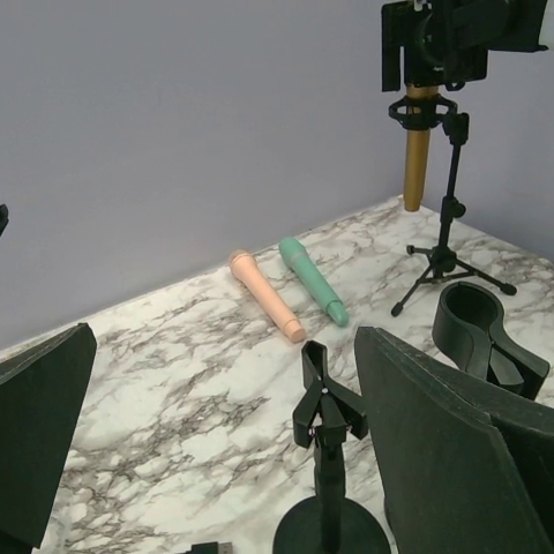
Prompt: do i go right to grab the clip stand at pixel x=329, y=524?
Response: yes

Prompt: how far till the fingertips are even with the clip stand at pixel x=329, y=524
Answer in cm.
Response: 0.5 cm

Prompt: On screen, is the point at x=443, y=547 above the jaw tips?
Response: no

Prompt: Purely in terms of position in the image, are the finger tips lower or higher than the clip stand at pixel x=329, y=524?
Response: higher

